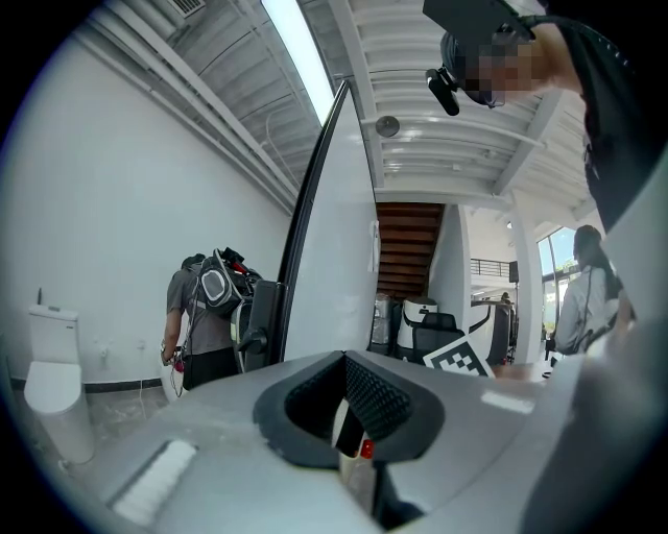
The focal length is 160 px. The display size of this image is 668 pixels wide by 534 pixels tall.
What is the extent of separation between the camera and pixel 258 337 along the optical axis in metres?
0.127

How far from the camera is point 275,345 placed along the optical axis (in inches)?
5.33

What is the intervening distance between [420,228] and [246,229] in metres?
2.758

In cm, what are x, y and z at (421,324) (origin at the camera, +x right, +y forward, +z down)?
(84.1, 143.2, 55.5)

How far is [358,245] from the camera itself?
1.643ft

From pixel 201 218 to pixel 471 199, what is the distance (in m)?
3.335

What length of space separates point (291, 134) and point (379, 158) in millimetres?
1087

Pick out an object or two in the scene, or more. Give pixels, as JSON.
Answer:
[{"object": "backpack", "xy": [217, 287]}]

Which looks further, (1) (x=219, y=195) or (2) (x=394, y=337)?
(2) (x=394, y=337)

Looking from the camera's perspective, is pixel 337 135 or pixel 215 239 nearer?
pixel 337 135

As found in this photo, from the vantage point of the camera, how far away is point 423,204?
215.3 cm

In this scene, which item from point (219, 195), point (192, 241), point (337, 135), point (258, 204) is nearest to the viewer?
point (337, 135)

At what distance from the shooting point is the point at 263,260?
2.399m

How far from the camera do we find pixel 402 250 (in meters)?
2.763

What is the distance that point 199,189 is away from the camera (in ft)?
4.409

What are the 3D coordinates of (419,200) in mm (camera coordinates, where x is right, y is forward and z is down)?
(1128, 1939, -961)

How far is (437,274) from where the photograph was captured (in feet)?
8.338

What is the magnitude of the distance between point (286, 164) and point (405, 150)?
1621mm
